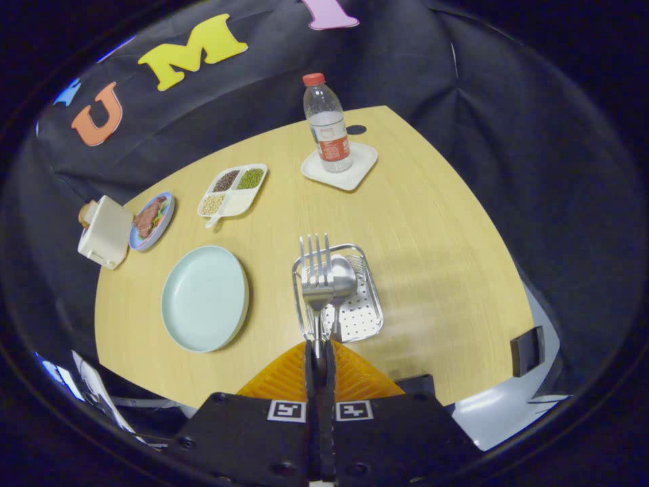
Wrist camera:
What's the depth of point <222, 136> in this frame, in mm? Approx. 669 mm.
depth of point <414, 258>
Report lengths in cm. Approx. 29.1 cm.
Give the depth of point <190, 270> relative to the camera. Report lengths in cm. Approx. 35.8 cm.
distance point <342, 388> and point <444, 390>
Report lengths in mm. Approx. 214 mm.
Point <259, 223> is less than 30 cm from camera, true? No.
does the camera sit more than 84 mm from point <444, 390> Yes.
